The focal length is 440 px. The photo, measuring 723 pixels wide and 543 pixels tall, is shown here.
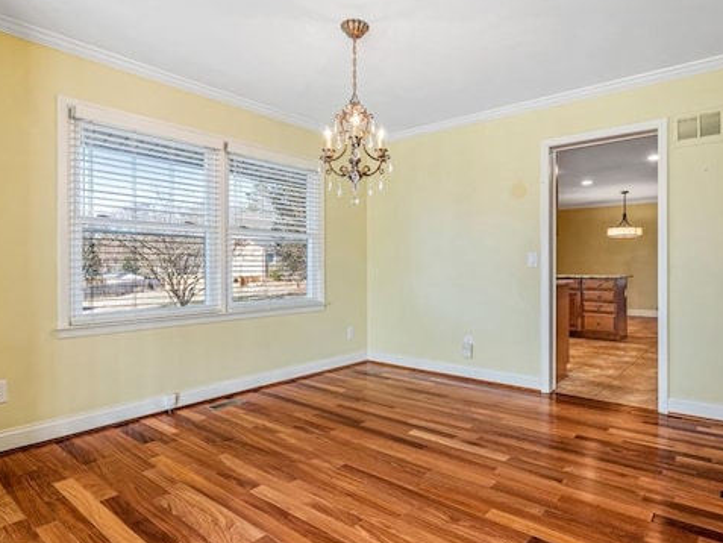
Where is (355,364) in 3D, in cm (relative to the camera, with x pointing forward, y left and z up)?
(478, 6, -101)

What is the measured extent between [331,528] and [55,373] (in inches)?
81.8

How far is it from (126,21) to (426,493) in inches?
119

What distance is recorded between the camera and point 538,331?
372cm

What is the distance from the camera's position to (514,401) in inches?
136

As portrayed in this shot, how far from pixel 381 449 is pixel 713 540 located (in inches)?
61.2

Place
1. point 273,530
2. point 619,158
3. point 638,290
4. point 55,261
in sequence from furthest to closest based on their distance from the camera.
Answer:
point 638,290, point 619,158, point 55,261, point 273,530

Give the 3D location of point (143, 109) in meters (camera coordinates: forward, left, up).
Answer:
(3.20, 1.54, 1.14)

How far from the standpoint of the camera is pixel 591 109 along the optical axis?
344 centimetres

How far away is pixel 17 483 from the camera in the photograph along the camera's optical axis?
2.24 metres

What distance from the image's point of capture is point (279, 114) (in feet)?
13.2

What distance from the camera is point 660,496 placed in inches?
77.3

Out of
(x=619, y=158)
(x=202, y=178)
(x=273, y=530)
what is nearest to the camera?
(x=273, y=530)

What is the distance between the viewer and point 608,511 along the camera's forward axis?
6.08 ft

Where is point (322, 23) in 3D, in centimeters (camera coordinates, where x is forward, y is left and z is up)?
(254, 22, 142)

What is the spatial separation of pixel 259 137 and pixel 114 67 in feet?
3.87

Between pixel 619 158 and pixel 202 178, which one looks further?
pixel 619 158

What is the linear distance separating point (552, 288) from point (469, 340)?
911mm

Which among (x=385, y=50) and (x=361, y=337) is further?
(x=361, y=337)

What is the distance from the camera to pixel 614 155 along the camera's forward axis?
17.3 feet

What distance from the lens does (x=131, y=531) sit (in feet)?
5.94

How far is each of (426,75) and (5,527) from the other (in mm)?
3432

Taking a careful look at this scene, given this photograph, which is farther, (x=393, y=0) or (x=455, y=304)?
(x=455, y=304)
